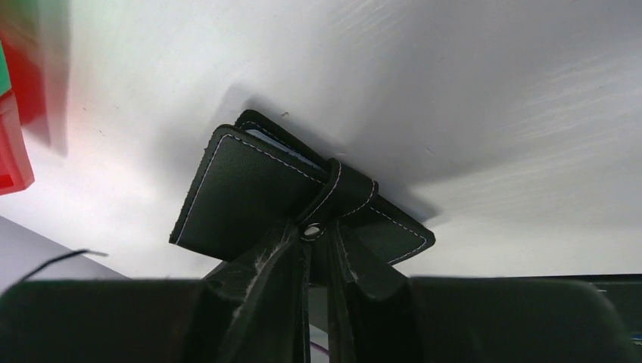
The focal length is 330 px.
Estimate the real-world distance between point x=58, y=132 and point x=475, y=55. -> 235 mm
What's the depth of point x=270, y=258 in this frame? -> 89 mm
Camera-to-point x=442, y=202 range? -> 143 mm
What is the depth value of point x=160, y=166? -> 197 mm
Can you tell how far point x=497, y=82 is from the camera? -> 93 mm
